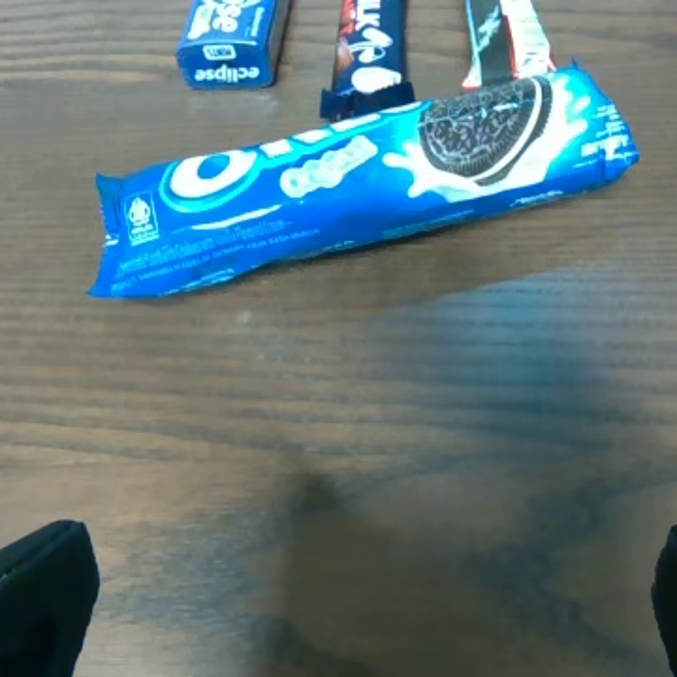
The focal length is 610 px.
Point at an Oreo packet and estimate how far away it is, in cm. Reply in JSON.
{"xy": [425, 166], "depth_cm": 19.3}
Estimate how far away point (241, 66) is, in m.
0.260
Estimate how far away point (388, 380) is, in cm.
20.0
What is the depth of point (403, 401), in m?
0.196
